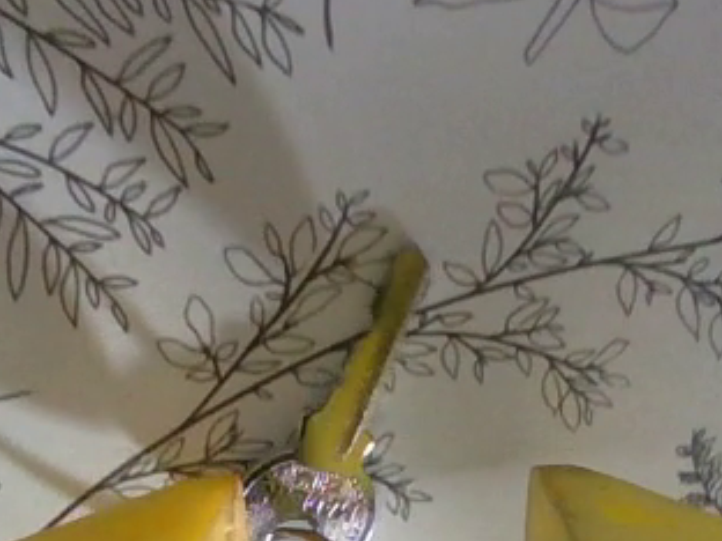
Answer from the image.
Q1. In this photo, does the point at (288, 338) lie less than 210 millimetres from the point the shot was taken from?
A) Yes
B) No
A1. A

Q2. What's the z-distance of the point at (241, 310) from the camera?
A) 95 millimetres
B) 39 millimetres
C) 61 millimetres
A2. A

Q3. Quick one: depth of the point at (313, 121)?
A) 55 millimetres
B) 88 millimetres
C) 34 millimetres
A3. B

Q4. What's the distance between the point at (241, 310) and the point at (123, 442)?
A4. 19 millimetres

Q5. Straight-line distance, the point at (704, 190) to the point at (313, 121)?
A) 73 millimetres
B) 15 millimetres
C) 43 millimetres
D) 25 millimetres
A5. C

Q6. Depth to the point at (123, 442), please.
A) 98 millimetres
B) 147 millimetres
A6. A

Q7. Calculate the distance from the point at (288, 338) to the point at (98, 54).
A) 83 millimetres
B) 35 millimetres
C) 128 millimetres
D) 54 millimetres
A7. B

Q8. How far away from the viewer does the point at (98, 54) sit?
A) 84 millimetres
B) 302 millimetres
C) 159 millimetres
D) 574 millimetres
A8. A

